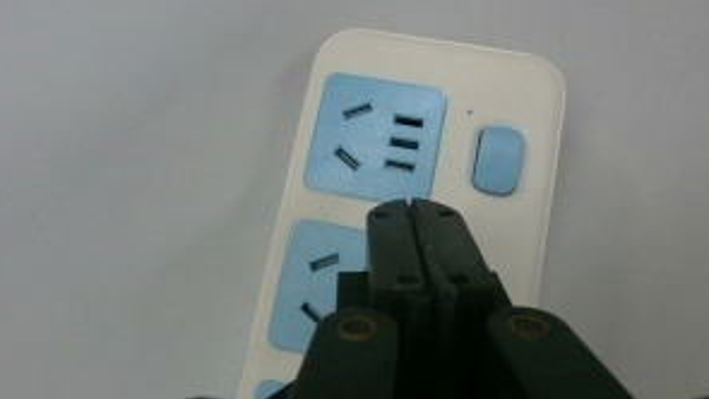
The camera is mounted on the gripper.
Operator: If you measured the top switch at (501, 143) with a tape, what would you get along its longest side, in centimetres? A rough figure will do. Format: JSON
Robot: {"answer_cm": 2}
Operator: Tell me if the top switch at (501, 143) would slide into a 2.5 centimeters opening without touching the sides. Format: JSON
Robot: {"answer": true}
